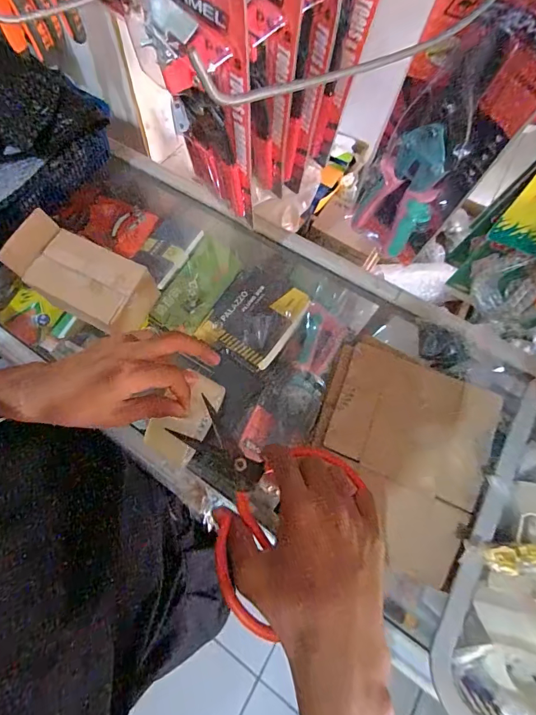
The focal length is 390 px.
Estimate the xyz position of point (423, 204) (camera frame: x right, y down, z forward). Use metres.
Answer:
(0.142, -0.147, 0.360)

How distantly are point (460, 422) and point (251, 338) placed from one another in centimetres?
31.9

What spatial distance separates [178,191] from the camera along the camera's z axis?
568mm

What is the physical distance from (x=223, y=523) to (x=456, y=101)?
375 mm

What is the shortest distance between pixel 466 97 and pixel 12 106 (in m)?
0.575

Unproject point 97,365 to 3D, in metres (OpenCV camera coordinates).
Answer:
(-0.149, 0.003, 0.323)

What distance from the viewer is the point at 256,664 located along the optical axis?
1.415 meters

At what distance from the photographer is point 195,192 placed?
1.845 ft

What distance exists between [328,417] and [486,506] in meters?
0.162

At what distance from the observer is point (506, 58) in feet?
0.760

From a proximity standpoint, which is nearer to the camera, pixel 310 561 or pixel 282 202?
pixel 310 561

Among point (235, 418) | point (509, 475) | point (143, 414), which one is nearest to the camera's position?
point (143, 414)

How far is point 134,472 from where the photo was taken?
0.450 meters

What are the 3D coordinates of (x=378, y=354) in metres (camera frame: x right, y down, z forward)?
(0.126, -0.012, 0.485)

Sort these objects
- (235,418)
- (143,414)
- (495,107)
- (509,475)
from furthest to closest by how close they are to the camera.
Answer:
(235,418) > (509,475) > (143,414) > (495,107)

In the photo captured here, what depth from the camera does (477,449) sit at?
45.5 cm

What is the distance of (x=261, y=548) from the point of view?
33.2 cm

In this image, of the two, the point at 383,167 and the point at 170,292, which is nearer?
the point at 383,167

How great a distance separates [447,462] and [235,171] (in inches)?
14.45

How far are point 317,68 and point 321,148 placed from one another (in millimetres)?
138

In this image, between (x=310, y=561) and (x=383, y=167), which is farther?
(x=383, y=167)

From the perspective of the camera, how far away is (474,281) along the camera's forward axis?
42.1 cm

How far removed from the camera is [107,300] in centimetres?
42.6
